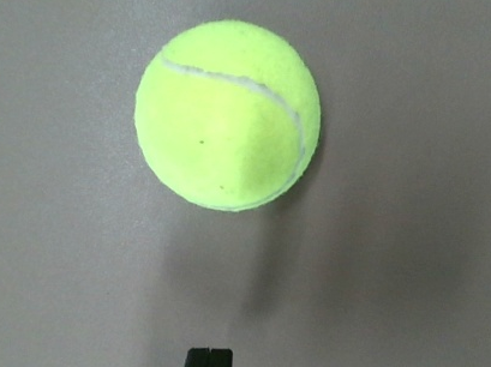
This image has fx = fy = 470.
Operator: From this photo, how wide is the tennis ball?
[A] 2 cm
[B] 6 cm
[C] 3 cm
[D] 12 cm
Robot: [B]
